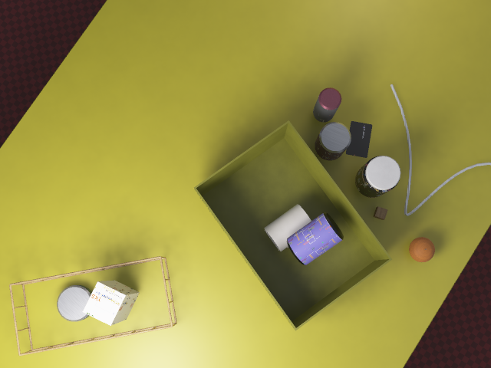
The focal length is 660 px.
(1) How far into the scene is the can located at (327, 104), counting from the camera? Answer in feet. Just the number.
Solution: 4.9
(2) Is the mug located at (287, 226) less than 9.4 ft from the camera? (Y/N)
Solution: Y
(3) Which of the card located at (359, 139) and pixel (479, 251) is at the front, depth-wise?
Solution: card located at (359, 139)
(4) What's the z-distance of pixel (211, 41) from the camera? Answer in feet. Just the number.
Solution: 5.5
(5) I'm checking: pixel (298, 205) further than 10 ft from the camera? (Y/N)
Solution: N
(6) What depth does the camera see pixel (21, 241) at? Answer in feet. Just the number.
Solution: 5.2
